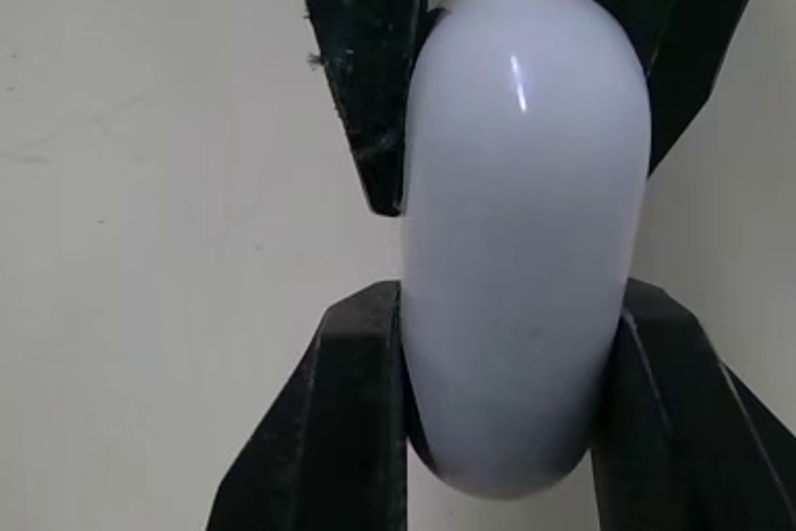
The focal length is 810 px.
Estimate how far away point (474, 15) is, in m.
0.068
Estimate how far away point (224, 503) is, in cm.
6.6
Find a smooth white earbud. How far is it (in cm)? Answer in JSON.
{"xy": [528, 118], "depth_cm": 6.3}
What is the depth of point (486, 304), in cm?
6.9
